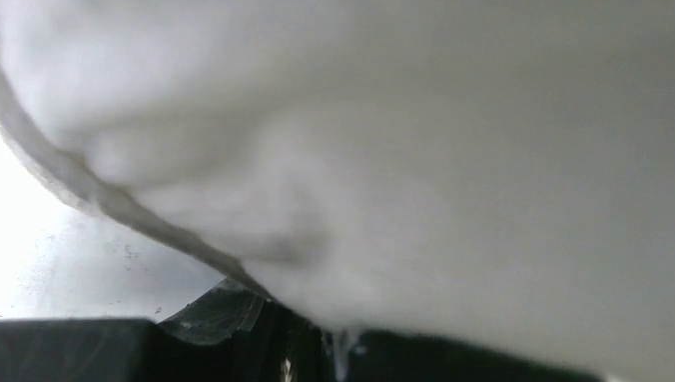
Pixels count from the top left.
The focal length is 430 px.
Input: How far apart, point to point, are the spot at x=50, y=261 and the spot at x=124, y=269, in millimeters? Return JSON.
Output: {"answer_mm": 27}
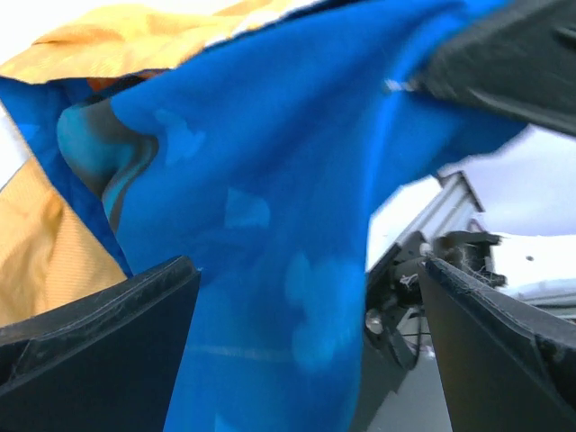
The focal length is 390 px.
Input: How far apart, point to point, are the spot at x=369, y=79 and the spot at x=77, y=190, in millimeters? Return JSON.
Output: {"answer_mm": 281}
